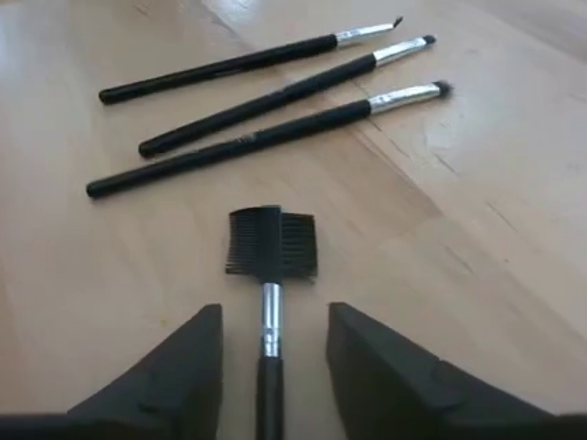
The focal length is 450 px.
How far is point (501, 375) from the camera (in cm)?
10.2
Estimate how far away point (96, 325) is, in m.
0.12
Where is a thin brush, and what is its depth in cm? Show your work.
Pixel: (353, 111)
Opposite edges: (86, 191), (449, 85)
Size in the image = sqrt((449 - 86)^2 + (191 - 85)^2) = 378 px
Actual size: about 13.6 cm
Distance from the camera = focal length * actual size / size in the image = 450 * 13.6 / 378 = 16.2 cm
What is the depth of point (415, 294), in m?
0.12
